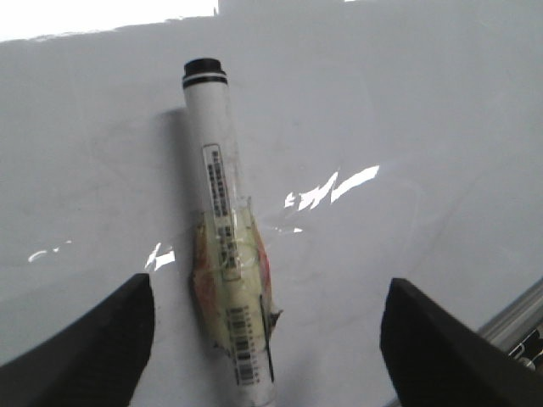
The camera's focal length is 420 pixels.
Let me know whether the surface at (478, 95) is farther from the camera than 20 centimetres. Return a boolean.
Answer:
True
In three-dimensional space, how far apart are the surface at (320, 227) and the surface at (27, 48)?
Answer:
Roughly 12.6 centimetres in a straight line.
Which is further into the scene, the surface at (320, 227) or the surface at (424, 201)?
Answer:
My answer is the surface at (424, 201).
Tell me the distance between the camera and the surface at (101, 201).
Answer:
Somewhere near 13.8 centimetres.
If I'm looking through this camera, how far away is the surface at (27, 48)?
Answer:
13.1 centimetres.
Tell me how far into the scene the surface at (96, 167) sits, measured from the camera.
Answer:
Roughly 13.9 centimetres.
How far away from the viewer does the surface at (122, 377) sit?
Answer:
9.0 centimetres or so.
